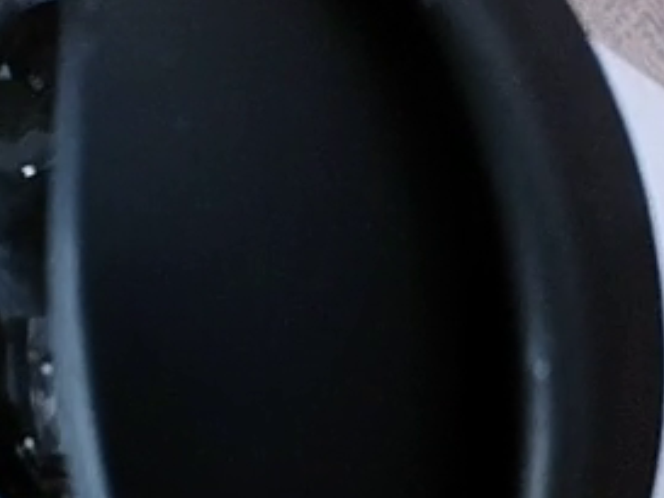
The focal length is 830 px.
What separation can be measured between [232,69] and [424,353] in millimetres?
18

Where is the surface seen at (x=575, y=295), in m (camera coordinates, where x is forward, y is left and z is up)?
(0.040, -0.012, -0.002)

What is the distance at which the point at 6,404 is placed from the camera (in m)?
0.07

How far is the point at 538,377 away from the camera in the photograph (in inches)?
1.58

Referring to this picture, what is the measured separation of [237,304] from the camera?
3.9 centimetres

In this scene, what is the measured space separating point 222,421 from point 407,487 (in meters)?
0.01

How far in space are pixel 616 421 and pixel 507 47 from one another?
0.02m

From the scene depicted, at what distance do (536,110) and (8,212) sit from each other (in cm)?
3.2

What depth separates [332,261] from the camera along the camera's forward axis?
4.1 cm

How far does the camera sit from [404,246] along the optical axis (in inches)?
1.69

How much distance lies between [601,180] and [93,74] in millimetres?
27

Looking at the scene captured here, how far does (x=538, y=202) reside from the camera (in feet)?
0.13

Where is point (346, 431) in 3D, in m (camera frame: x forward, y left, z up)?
(0.040, -0.001, -0.009)

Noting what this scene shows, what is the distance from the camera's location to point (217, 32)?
44 millimetres

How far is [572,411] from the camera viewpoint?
40 mm

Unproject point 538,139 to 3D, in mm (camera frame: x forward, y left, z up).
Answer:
(41, -10, 6)

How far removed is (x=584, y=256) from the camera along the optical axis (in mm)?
40
